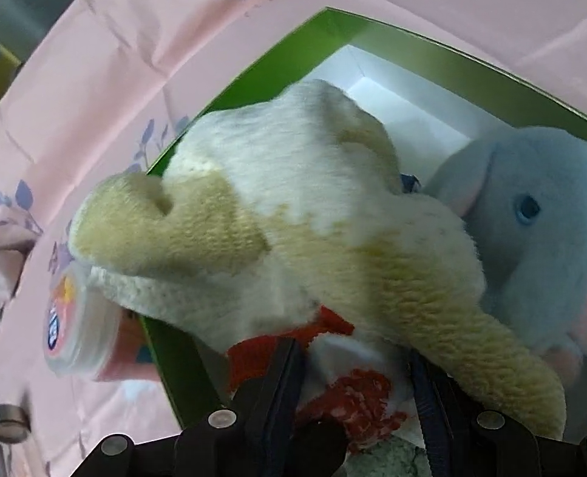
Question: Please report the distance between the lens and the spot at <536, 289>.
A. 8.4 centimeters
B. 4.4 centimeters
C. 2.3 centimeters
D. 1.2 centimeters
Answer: A. 8.4 centimeters

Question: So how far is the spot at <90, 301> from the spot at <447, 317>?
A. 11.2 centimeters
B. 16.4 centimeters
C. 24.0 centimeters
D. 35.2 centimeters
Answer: B. 16.4 centimeters

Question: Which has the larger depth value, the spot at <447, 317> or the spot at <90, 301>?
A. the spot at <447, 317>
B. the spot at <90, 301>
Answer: B. the spot at <90, 301>

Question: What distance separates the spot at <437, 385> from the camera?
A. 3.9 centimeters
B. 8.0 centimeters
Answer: B. 8.0 centimeters

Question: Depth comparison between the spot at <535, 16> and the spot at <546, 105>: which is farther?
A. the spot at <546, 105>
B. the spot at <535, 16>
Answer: B. the spot at <535, 16>

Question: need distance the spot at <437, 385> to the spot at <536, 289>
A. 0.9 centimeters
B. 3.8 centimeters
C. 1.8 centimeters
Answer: B. 3.8 centimeters

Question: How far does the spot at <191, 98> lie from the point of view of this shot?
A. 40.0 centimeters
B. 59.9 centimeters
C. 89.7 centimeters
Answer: A. 40.0 centimeters

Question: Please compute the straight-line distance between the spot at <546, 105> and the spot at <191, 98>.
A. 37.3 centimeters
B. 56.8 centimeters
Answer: A. 37.3 centimeters

